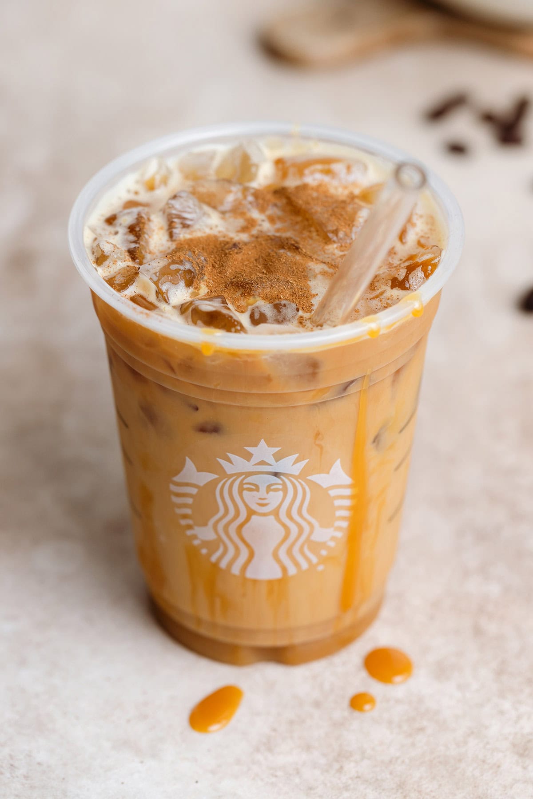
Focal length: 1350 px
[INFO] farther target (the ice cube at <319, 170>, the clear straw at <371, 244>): ice cube
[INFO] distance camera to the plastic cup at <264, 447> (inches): 13.4
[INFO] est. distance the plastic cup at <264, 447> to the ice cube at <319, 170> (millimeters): 90
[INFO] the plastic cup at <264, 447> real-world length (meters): 0.140
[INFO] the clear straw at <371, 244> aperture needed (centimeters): 0.8
